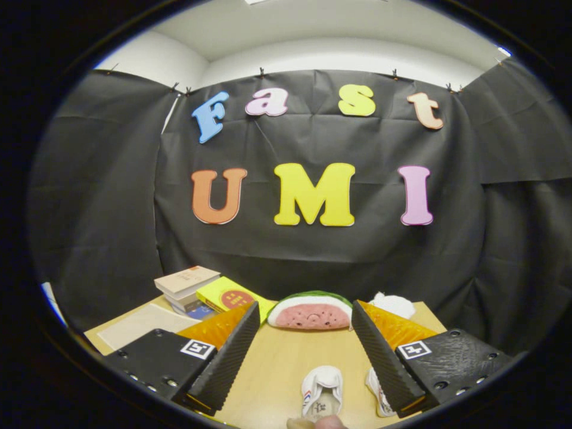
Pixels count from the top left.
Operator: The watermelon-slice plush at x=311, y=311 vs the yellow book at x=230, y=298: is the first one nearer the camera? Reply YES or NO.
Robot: YES.
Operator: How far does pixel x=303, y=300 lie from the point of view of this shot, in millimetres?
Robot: 544mm.
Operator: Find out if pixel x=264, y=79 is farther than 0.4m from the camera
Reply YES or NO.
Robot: YES.
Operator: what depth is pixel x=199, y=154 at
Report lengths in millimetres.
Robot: 962mm.
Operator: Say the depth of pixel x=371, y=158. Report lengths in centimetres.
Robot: 76.7cm.
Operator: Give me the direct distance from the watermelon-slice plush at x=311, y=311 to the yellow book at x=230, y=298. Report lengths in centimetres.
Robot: 29.5cm.
